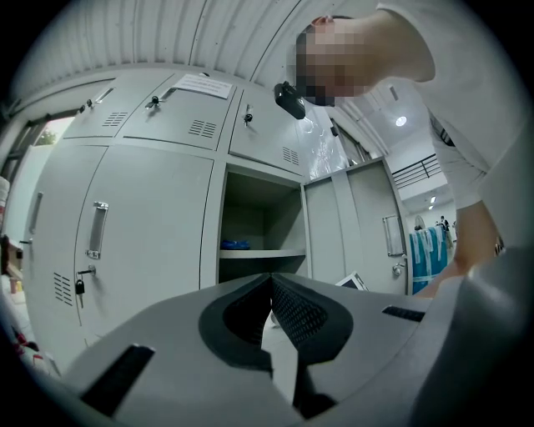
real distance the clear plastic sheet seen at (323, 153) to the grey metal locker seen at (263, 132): 43.3 cm.
